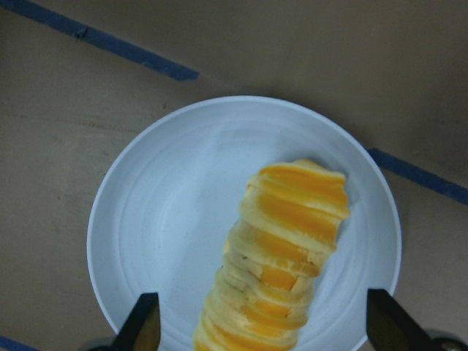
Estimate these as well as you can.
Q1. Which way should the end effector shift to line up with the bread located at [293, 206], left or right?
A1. right

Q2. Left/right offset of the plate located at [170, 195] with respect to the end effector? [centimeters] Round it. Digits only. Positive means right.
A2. -6

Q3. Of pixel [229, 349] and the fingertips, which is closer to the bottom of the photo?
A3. pixel [229, 349]

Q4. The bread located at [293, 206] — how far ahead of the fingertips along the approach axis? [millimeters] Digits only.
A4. 34

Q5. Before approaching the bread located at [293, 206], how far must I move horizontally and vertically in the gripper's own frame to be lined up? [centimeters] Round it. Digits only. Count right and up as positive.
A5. [2, 4]

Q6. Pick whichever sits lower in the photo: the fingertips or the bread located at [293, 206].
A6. the fingertips

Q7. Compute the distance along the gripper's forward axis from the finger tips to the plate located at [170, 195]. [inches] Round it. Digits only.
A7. 3

